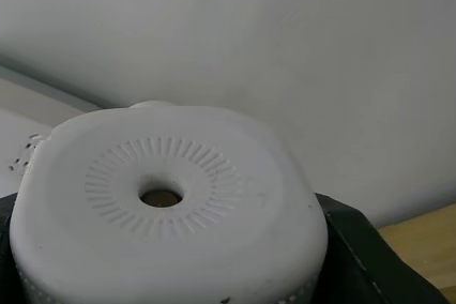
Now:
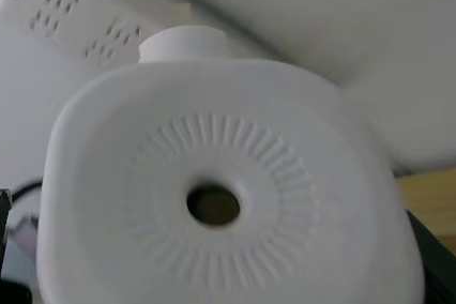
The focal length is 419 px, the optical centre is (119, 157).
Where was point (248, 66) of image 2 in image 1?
moved
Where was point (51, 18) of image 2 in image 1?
out of view
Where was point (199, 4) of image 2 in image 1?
hidden
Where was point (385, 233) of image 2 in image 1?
moved
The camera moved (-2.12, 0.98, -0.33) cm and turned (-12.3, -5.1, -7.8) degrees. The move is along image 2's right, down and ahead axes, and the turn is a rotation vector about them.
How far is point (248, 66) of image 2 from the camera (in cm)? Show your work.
Match in image 1: it moved, so can't triangulate
Depth ≈ 7.6 cm
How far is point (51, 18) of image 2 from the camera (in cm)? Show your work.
Match in image 1: out of view, so can't triangulate
Depth ≈ 25.2 cm
